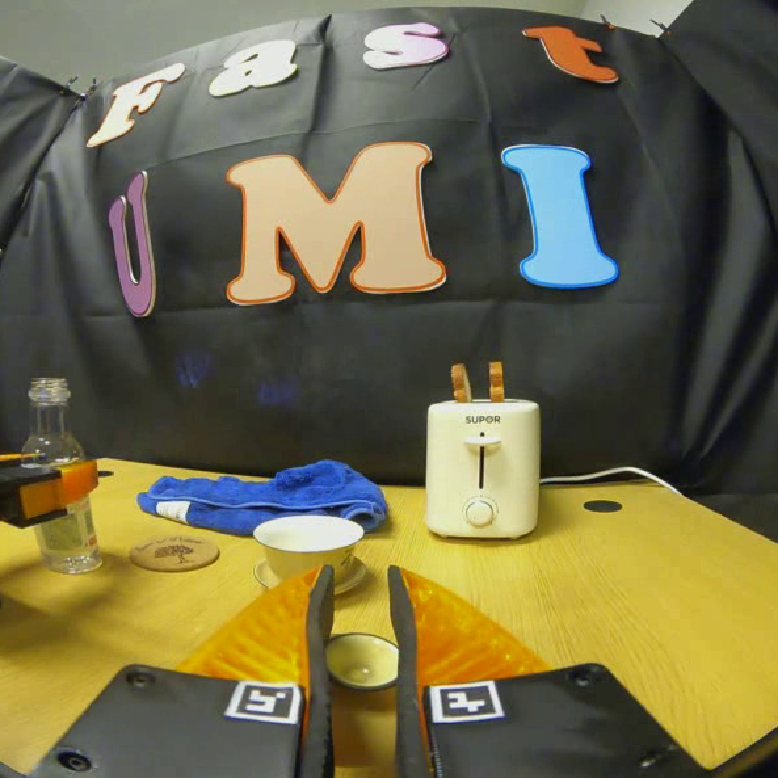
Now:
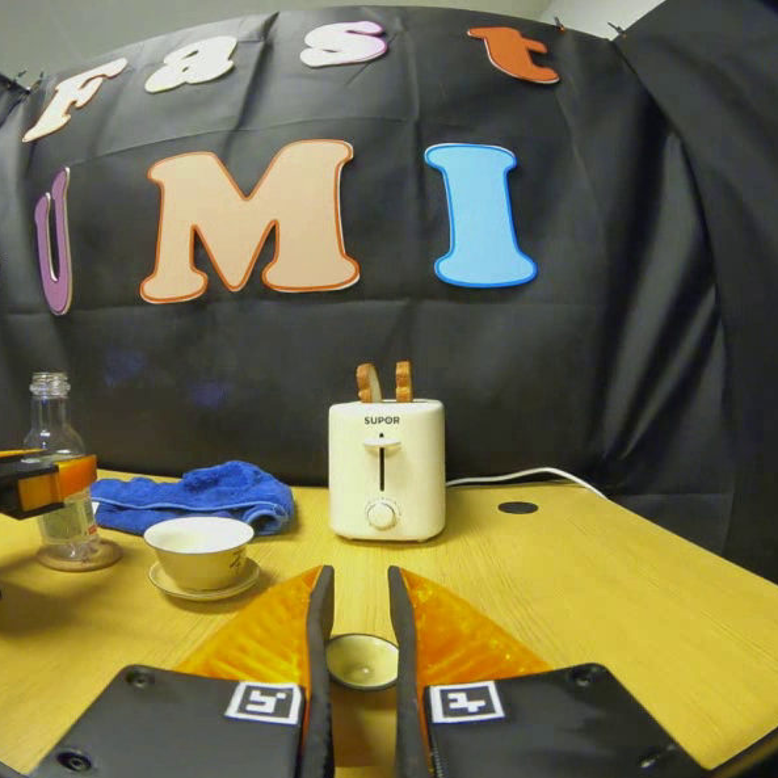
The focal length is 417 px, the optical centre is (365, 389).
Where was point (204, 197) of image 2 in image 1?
[286, 200]
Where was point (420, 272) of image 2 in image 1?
[505, 273]
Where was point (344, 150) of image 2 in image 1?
[422, 152]
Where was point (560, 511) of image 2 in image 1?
[642, 509]
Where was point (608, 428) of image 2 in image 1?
[688, 427]
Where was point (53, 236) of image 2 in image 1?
[131, 239]
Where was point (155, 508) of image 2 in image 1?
[249, 507]
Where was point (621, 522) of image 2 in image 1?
[699, 521]
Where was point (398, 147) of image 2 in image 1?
[474, 149]
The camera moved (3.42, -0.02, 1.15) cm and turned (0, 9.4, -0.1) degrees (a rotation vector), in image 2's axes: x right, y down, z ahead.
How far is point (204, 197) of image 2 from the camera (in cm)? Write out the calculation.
Match in image 1: (286, 200)
Lens distortion: too large to triangulate
Estimated depth: about 62.5 cm
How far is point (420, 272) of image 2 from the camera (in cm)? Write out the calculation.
Match in image 1: (505, 273)
Lens distortion: too large to triangulate
Estimated depth: about 63.2 cm
